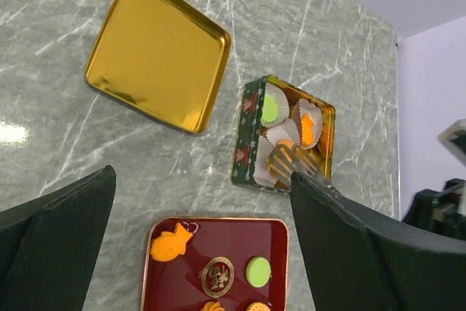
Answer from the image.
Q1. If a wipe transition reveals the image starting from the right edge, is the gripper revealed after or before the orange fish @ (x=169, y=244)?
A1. Before

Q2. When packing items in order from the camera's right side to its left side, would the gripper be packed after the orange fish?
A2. No

